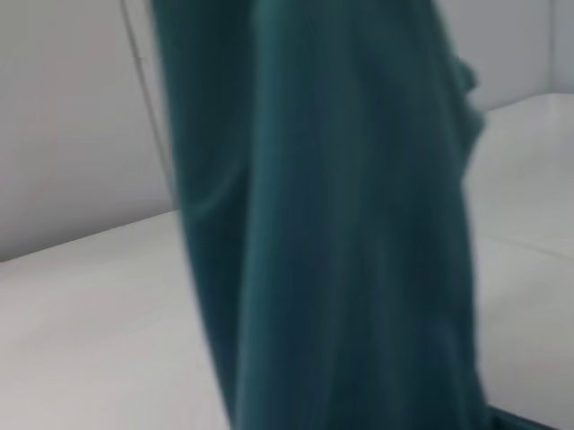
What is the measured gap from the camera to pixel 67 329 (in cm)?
45.7

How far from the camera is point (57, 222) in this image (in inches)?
26.76

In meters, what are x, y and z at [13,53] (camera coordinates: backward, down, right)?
(-0.611, -0.183, -0.310)

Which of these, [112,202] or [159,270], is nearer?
[159,270]

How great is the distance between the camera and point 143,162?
0.72 meters

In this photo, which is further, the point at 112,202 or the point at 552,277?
the point at 112,202

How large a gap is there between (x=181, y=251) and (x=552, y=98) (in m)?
0.80

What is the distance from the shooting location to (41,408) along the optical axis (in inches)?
14.11

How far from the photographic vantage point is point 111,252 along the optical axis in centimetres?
61.4

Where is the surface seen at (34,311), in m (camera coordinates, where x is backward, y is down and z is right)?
(-0.499, 0.086, -0.234)

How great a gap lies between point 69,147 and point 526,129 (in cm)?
66.4

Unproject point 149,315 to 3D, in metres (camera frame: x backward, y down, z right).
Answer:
(-0.458, 0.083, -0.120)

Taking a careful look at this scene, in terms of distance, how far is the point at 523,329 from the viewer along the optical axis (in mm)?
360

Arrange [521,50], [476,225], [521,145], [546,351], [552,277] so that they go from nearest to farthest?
1. [546,351]
2. [552,277]
3. [476,225]
4. [521,145]
5. [521,50]

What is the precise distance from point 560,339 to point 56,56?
0.59 m

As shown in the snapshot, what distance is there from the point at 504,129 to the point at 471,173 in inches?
9.10

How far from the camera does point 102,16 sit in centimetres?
64.8

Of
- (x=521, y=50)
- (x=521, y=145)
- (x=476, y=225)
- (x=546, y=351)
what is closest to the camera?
(x=546, y=351)

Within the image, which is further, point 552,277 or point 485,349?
point 552,277

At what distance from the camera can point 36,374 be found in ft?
1.31

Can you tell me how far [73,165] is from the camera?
67.3cm

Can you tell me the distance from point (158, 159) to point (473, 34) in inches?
23.22

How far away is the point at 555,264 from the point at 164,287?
13.23 inches
